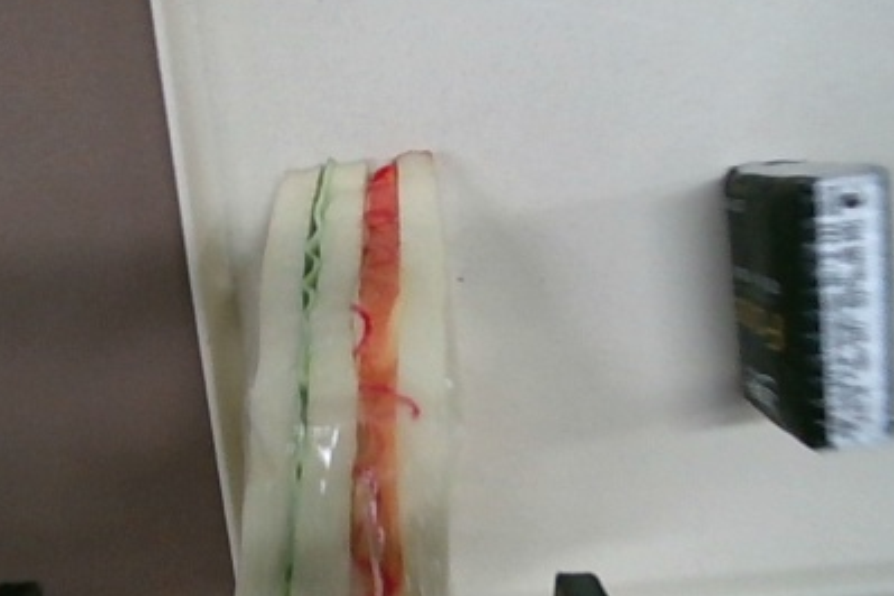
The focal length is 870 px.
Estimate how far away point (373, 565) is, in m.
0.189
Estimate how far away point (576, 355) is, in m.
0.280
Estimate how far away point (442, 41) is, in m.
0.263
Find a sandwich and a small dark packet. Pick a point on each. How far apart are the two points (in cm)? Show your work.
Sandwich: at (346, 449), depth ≈ 20.4 cm
Small dark packet: at (812, 299), depth ≈ 22.3 cm
Offset across the image ≈ 12.3 cm
Depth offset = 22.3 - 20.4 = 1.9 cm
Distance = sqrt(offset across the image^2 + depth offset^2) = sqrt(12.3^2 + 1.9^2) = 12.4 cm
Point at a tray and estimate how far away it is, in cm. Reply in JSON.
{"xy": [637, 1], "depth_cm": 26.0}
